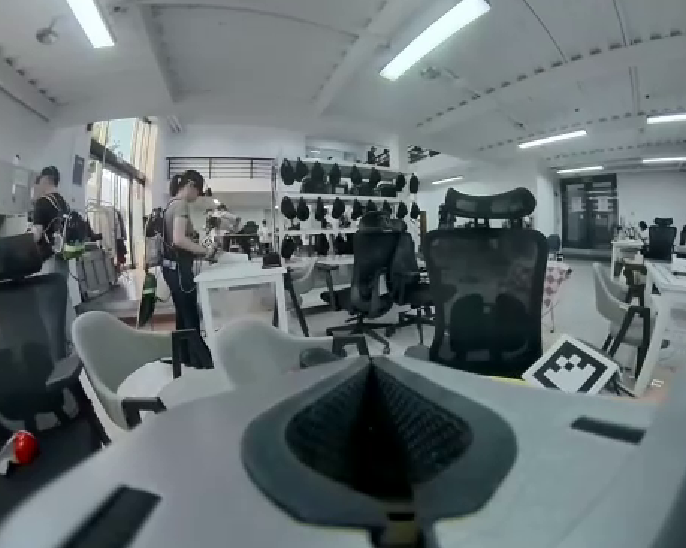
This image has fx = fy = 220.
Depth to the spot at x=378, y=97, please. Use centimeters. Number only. 255.3
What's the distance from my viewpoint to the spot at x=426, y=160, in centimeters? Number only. 464.7
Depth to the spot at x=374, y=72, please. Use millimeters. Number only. 1999
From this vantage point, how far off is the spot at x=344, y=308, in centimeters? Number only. 180.6
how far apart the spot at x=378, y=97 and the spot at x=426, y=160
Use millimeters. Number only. 2583
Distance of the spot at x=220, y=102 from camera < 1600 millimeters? No.
